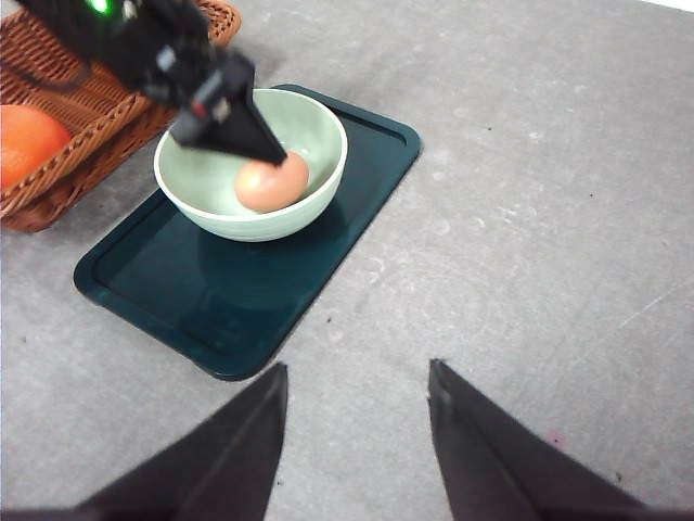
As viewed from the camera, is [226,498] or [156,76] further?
[156,76]

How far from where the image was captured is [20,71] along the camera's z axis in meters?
0.447

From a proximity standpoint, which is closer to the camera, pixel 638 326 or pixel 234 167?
pixel 638 326

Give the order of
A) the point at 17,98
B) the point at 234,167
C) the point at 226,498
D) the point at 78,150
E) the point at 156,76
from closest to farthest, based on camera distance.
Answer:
1. the point at 226,498
2. the point at 156,76
3. the point at 78,150
4. the point at 234,167
5. the point at 17,98

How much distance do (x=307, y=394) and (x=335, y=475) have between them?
0.051 meters

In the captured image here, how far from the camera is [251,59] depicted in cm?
51.2

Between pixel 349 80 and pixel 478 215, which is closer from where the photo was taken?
pixel 478 215

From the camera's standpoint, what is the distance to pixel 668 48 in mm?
517

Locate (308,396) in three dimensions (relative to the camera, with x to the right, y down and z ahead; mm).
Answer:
(-30, 86, 307)

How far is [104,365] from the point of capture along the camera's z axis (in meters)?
0.320

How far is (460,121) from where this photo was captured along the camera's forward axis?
45.4cm

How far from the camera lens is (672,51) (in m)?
0.513

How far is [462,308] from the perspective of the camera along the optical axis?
1.121ft

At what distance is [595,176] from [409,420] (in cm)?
26.3

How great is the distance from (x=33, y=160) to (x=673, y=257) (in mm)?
470

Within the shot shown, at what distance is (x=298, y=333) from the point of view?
0.332 m

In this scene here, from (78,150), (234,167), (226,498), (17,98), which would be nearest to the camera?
(226,498)

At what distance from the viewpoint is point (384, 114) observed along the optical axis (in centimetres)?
46.0

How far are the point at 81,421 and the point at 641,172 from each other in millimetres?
456

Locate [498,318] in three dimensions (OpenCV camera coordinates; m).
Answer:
(0.098, 0.041, 0.338)

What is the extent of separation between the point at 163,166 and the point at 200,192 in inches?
1.46

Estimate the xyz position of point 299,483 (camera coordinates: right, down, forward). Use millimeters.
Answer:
(-32, 127, 279)

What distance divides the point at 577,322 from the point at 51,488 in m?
0.339
